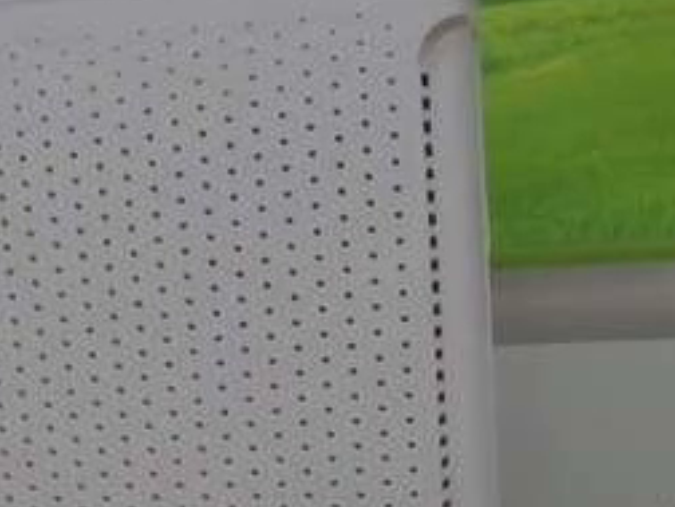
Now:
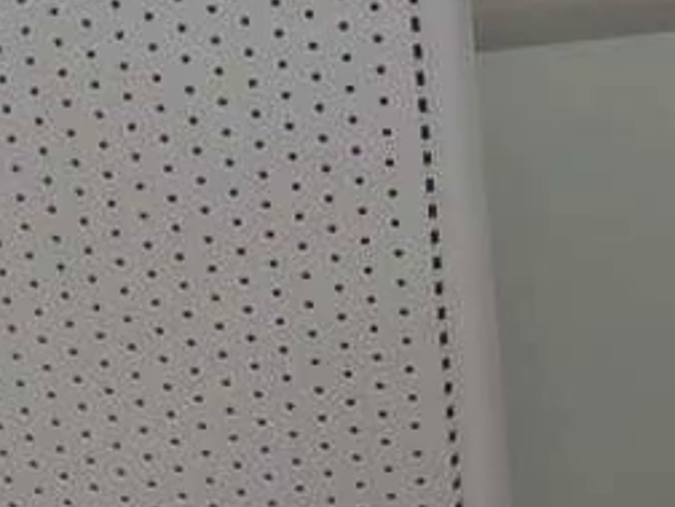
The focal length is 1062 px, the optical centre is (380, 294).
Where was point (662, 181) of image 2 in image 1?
[669, 467]
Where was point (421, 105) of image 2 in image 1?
out of view
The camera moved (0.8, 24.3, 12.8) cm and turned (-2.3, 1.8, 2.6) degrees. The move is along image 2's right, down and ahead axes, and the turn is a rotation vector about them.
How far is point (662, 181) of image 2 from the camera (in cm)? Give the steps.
Match in image 1: (669, 467)
Lens distortion: small
With the camera's turn undone = (669, 467) rotated by (2.3, -1.8, -2.6) degrees = (638, 410)
Disparity in y = 410 - 181 = 229 px
Pixels from centre = 410 - 294 = 116 px
Depth = (focal length * move down - pixels from centre * move ahead) / disparity = (1062 * 24.3 - 116 * 12.8) / 229 = (25806.6 - 1484.8) / 229 = 24321.8 / 229 = 106.2 cm
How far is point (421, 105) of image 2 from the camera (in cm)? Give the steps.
Match in image 1: out of view, so can't triangulate
Depth: about 55.4 cm
